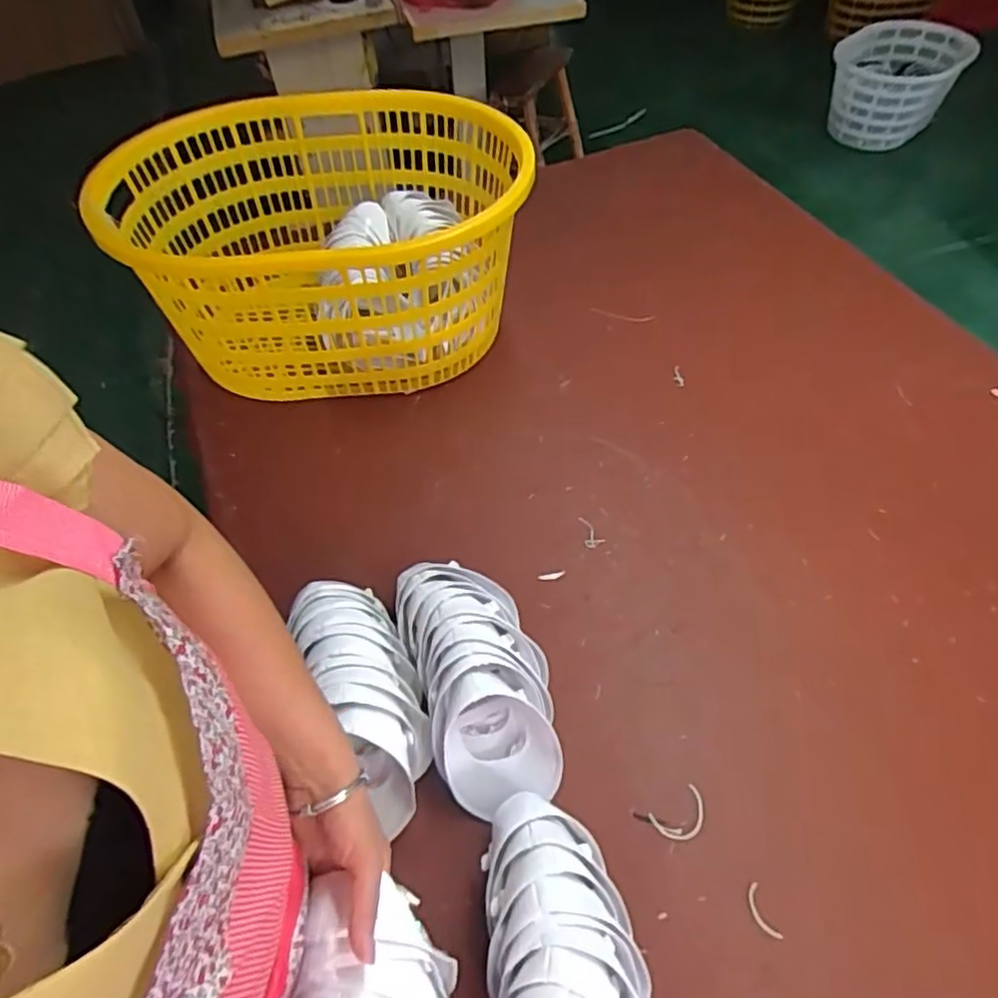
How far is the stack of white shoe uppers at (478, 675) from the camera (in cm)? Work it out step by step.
Endpoints: (419, 562), (491, 821)
Physical span ≈ 29.5 cm
Apparent span = √((491 - 419)² + (821 - 562)²) = 269 px
Focal length ≈ 680 px
Distance from the camera = focal length × physical span / apparent span = 680 × 29.5 / 269 = 74.6 cm
